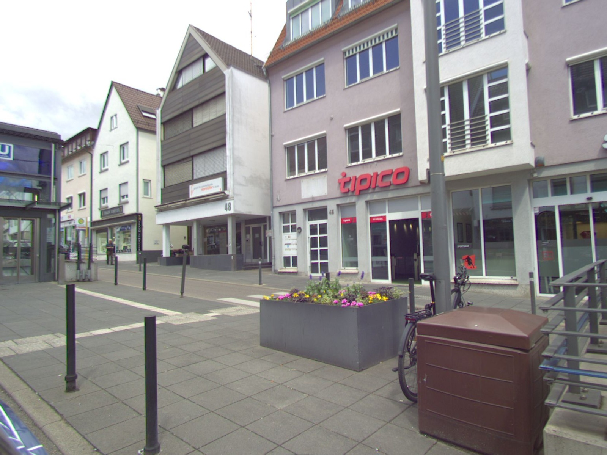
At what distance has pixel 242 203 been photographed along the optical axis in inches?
767

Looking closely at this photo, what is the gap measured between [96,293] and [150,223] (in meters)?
17.3

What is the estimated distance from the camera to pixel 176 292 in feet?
38.2

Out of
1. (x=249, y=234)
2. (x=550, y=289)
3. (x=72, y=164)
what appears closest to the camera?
(x=550, y=289)

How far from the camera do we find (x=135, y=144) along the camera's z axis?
26.6 m

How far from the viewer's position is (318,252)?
1555 centimetres

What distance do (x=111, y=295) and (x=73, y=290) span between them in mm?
1604

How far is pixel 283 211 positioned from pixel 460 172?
8014 millimetres

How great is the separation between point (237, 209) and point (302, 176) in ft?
15.7

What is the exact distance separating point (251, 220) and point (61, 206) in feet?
35.5

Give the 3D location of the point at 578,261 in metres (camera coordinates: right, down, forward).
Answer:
(7.30, 0.88, 10.04)

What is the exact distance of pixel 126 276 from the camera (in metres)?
17.4

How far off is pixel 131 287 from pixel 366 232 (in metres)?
8.26

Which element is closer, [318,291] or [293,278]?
[318,291]

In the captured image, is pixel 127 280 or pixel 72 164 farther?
pixel 72 164

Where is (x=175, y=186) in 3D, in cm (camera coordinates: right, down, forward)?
(-787, -246, 2335)

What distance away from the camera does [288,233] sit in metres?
17.5

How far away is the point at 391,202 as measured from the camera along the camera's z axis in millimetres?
13442

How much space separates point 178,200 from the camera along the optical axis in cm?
2265

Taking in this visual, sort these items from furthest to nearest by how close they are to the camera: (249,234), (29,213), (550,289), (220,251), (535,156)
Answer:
(220,251), (249,234), (29,213), (550,289), (535,156)

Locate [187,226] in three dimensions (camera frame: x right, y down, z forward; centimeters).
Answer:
(-786, -4, 2557)

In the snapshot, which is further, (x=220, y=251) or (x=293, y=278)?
(x=220, y=251)

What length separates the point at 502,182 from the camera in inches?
431
